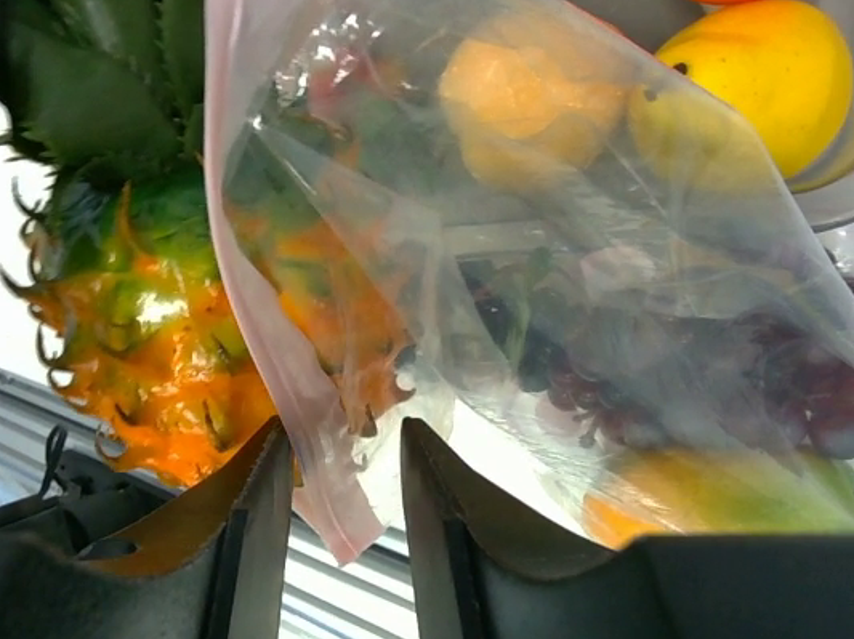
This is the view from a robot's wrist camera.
If the pineapple located at x=98, y=71 tows the yellow fruit located at x=771, y=56 behind it, which way is the pair heading in the image, right or left?
Answer:
left
To push the yellow fruit located at x=771, y=56 off the farther of the photo's left and right edges, which side of it do I poke, left or right?
Answer:
right
Suppose the photo fades out column by column, beginning on the right. Is the pineapple located at x=98, y=71 gone before the middle of the picture?
Answer:
no
If the camera faces along -z, as in OpenGL, which would have the smaller z coordinate, the pineapple located at x=98, y=71 or the yellow fruit located at x=771, y=56?
Answer:
the yellow fruit
